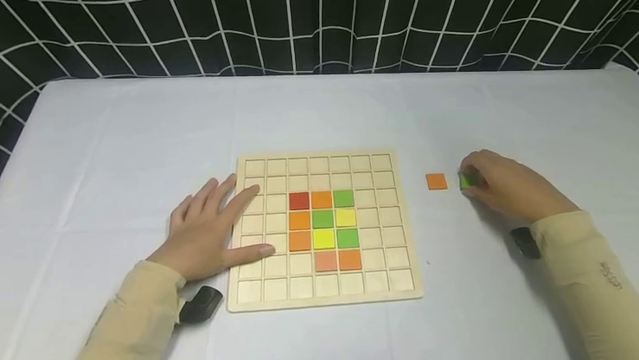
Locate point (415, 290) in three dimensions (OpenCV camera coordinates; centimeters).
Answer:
(11.4, 14.3, 49.8)

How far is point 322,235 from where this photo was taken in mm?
527

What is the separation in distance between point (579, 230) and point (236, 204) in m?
0.392

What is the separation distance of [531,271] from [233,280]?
1.160ft

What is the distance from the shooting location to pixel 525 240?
491 millimetres

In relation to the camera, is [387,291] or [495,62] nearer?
[387,291]

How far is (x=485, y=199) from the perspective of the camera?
19.90 inches

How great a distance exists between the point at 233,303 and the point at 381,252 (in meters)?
0.181

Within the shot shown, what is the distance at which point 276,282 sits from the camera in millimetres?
503

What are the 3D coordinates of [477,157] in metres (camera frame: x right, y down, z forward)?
(0.203, -0.031, 0.516)

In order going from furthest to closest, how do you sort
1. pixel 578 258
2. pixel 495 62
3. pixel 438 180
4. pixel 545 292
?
pixel 495 62
pixel 438 180
pixel 545 292
pixel 578 258

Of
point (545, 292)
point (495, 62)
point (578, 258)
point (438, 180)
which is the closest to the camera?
point (578, 258)

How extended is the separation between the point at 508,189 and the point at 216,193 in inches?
14.10

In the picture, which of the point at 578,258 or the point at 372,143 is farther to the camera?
the point at 372,143

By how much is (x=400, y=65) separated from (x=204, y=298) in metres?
0.482

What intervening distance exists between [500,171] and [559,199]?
0.230 ft

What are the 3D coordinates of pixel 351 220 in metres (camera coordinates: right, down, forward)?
(0.041, 0.056, 0.536)

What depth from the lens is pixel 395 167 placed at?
57.7cm

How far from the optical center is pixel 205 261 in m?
0.474

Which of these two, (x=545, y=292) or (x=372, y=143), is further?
(x=372, y=143)

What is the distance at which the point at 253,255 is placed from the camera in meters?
0.504

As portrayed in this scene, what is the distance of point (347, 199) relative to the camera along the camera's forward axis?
1.809ft

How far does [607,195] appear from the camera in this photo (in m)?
0.561
